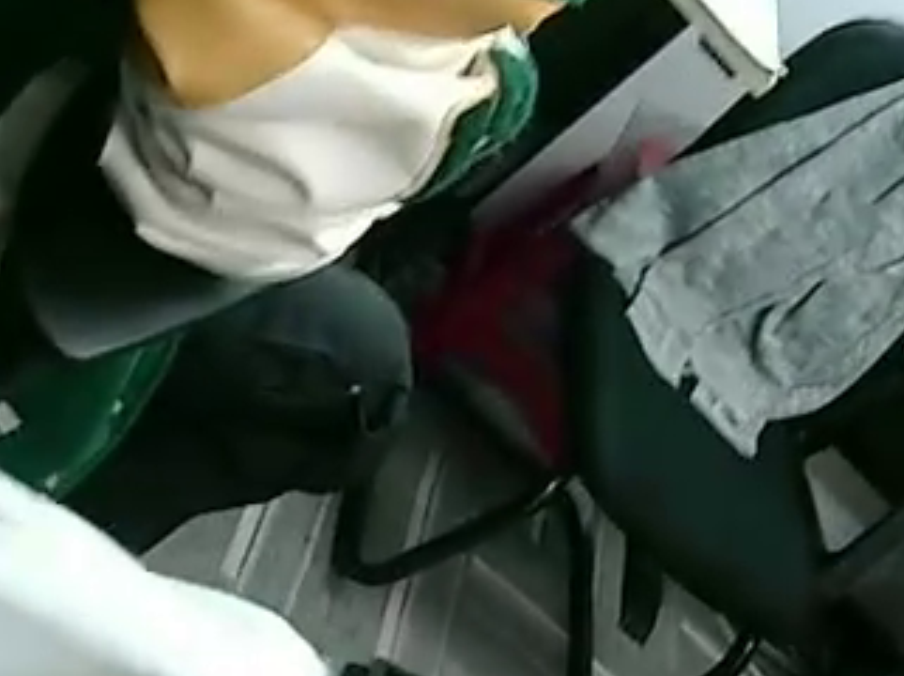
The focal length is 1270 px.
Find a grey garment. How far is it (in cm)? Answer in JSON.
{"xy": [775, 257], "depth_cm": 173.3}
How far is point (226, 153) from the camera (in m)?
0.440
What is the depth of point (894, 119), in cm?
164.6
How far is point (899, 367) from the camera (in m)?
1.819
